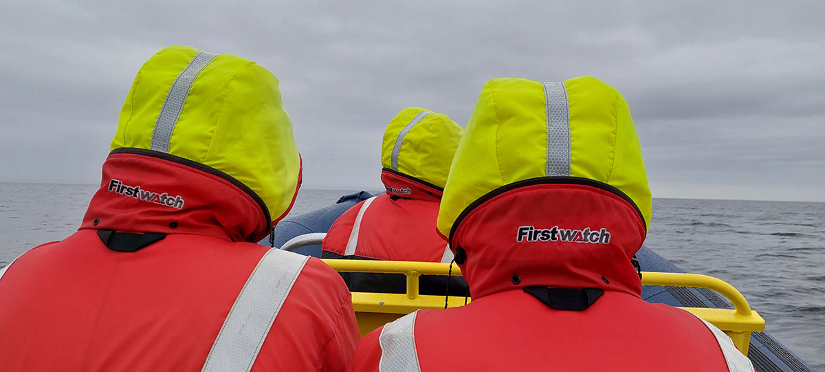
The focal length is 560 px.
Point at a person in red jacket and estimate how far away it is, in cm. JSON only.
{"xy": [401, 206], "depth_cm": 181.8}
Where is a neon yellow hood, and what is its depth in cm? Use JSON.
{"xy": [544, 141], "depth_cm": 79.8}
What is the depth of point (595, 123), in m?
0.823
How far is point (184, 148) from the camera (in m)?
0.867
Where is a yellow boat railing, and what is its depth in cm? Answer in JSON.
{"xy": [412, 300], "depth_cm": 133.2}
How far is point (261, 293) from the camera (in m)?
0.803
